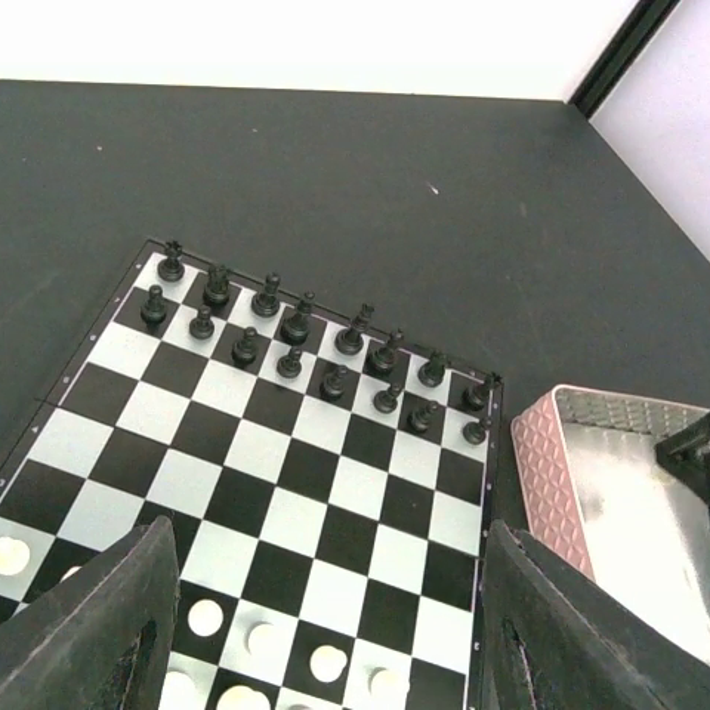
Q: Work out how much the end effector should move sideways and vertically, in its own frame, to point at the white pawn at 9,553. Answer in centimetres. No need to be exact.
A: 15 cm left, 12 cm down
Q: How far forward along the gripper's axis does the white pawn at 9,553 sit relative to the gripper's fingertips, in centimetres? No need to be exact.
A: 12 cm
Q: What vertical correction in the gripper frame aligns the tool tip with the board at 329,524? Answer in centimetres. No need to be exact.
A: 15 cm down
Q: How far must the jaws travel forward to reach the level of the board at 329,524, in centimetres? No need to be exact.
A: 18 cm
